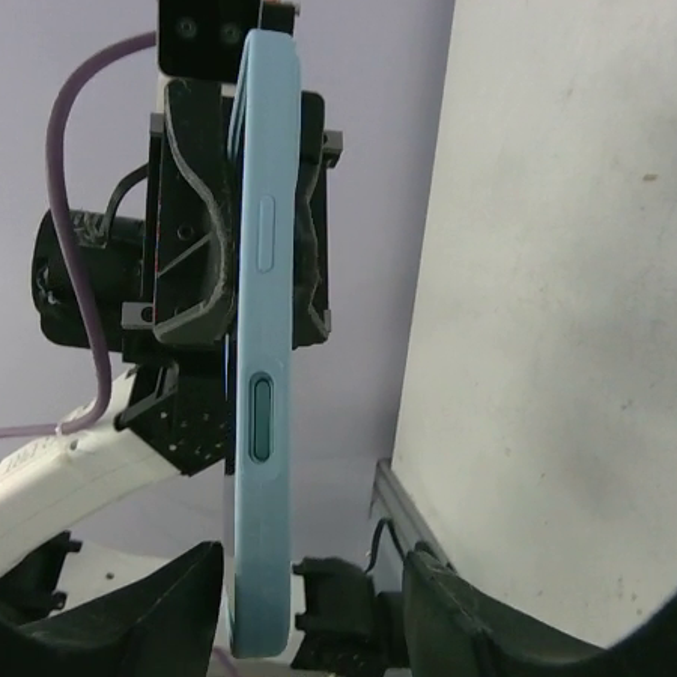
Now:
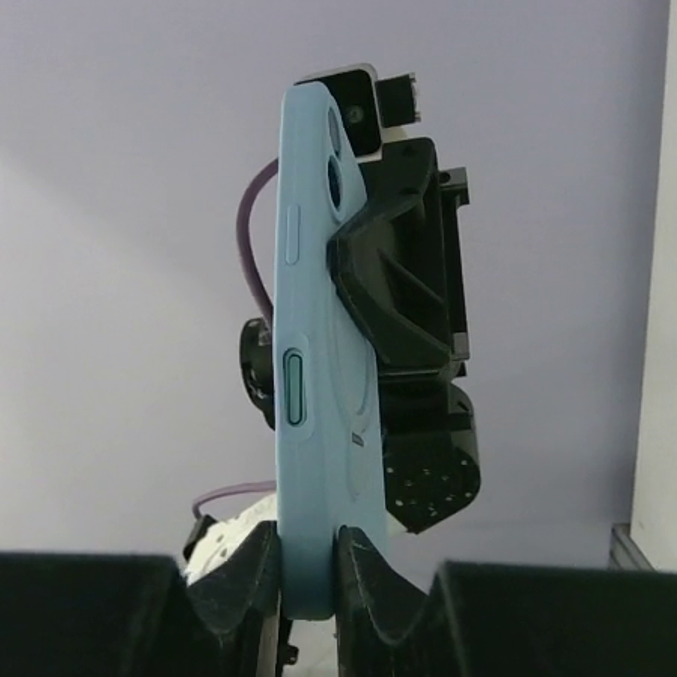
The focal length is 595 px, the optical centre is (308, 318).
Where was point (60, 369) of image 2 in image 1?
out of view
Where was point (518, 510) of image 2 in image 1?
[296, 452]
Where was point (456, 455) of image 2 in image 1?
moved
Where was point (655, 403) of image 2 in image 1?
[415, 349]
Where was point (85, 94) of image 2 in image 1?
out of view
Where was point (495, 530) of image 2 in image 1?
hidden
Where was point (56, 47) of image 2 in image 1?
out of view
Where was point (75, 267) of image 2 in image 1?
out of view
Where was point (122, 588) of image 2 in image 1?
on the gripper
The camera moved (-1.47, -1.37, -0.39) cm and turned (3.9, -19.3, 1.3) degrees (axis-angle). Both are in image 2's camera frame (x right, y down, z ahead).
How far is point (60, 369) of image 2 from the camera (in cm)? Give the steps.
Match in image 1: out of view, so can't triangulate
Depth by eye ≈ 77.8 cm
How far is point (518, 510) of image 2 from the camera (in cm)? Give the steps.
Match in image 1: (296, 452)
Lens distortion: small
With the camera's turn undone = (296, 452) rotated by (-3.9, 19.3, -1.3) degrees = (509, 502)
Shift in x = 509 − 518 = -9 px, too small to triangulate
Depth by eye ≈ 76.4 cm
